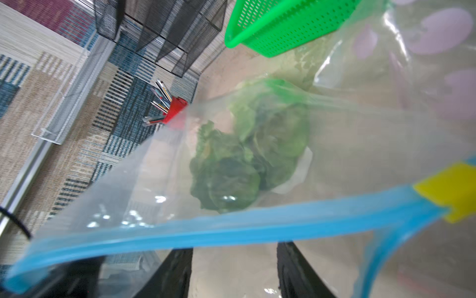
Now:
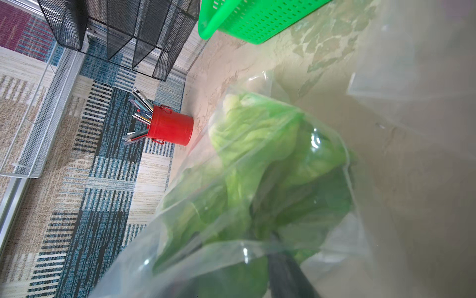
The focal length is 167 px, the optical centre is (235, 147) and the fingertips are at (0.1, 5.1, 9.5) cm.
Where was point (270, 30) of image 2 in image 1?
[282, 47]
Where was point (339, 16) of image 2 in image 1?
[327, 46]
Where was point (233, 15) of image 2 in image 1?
[257, 33]
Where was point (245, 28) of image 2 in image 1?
[262, 44]
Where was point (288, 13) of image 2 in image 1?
[298, 37]
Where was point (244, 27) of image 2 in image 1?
[261, 43]
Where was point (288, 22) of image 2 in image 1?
[295, 44]
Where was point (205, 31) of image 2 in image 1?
[231, 42]
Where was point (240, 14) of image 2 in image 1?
[262, 33]
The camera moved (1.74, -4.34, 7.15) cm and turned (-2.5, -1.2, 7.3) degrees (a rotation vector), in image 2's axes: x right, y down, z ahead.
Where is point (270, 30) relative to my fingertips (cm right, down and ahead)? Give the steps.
Same point in image 1: (282, 47)
Lens distortion: small
Corrected for the turn = (282, 47) rotated by (2.5, 1.2, -7.3) degrees = (273, 31)
Disparity in x = 273 - 270 = 3 px, too small to triangulate
Depth ~ 24.4 cm
Right of the camera ~ 5.2 cm
Down from the camera ~ -16.0 cm
From the fingertips = (right, down, depth) - fingertips = (5.2, -16.0, 24.4) - (0.1, 5.1, 9.5) = (5.1, -21.1, 14.9) cm
Between the fingers? no
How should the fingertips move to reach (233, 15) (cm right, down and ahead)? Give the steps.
Same point in image 1: (257, 33)
Lens distortion: small, but non-square pixels can throw off triangulation
Depth ~ 21.4 cm
Right of the camera ~ -0.2 cm
Down from the camera ~ -15.7 cm
From the fingertips = (right, down, depth) - fingertips = (-0.2, -15.7, 21.4) - (0.1, 5.1, 9.5) = (-0.3, -20.8, 11.9) cm
Between the fingers? no
